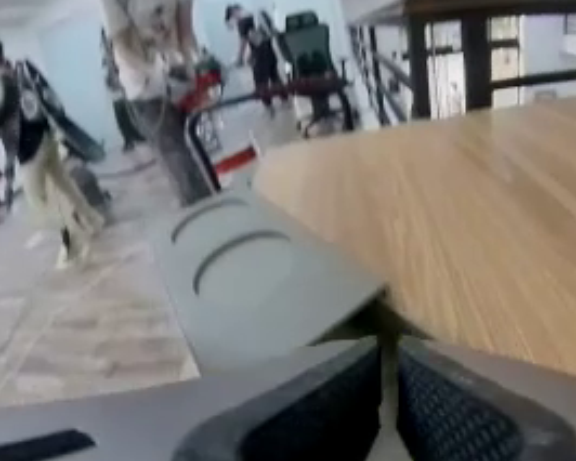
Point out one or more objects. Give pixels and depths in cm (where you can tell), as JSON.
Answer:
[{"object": "person", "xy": [146, 31]}, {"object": "box lid", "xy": [243, 260], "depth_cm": 27.0}]

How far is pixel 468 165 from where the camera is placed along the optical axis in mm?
419

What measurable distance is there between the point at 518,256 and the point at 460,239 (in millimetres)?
64

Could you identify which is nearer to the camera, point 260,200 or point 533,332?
point 533,332

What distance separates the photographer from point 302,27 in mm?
2930

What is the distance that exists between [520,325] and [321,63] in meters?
3.377

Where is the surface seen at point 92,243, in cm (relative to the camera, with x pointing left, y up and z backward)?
(157.1, -13.6, -262.6)

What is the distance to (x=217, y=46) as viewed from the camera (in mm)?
4779

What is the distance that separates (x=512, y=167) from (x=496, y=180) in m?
0.046

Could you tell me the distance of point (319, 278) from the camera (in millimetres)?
227

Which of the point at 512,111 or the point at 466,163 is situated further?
the point at 512,111

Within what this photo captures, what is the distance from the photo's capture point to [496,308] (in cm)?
22.8

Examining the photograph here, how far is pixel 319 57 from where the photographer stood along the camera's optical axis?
304.9 centimetres

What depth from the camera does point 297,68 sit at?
3103 mm

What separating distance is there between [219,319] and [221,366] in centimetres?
3.8

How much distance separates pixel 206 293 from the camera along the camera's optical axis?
25.2 centimetres

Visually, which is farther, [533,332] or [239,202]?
[239,202]

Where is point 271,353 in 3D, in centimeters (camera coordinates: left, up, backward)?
(1.1, -7.0, -18.8)
